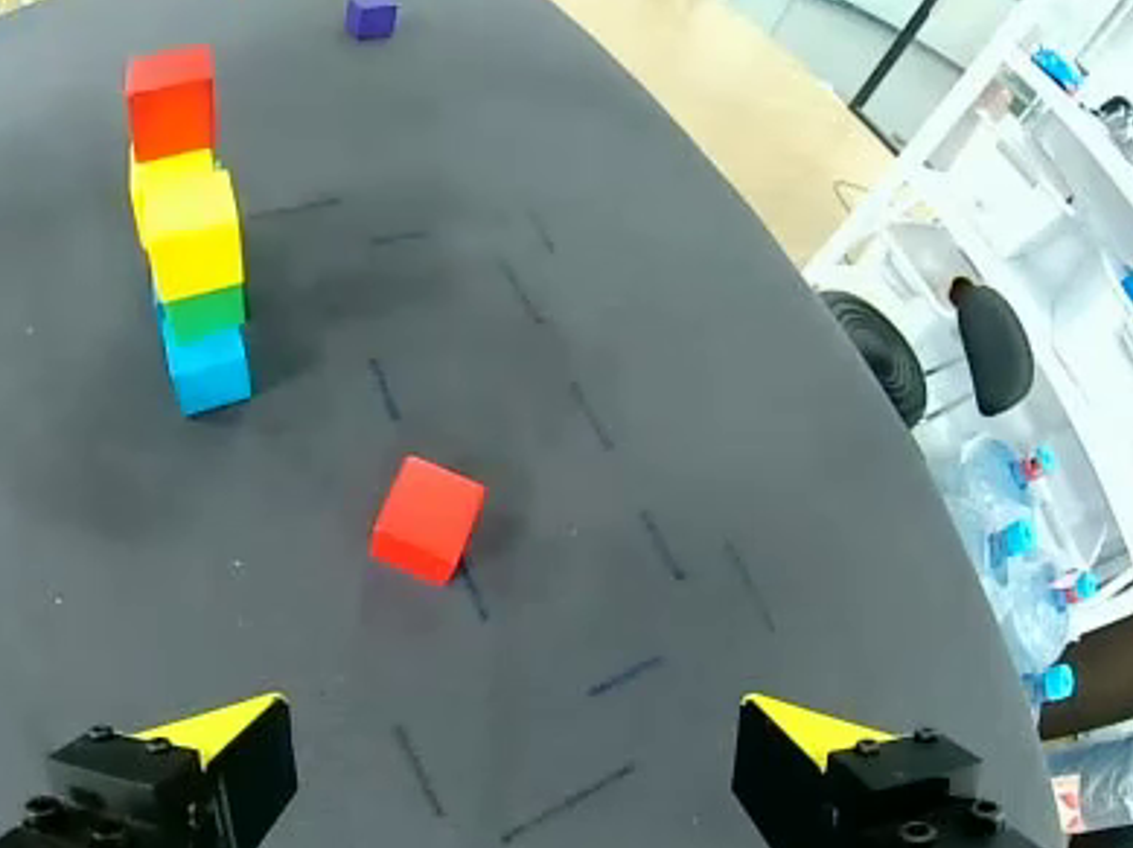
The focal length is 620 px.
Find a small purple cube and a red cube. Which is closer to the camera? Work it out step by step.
Small purple cube: at (374, 13), depth ≈ 35.3 cm
Red cube: at (423, 525), depth ≈ 20.2 cm
Depths: 20.2 < 35.3
Answer: red cube
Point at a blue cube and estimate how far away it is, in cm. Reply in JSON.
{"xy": [211, 377], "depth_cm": 20.8}
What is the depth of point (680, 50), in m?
2.084
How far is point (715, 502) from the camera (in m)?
0.275
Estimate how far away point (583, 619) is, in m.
0.235
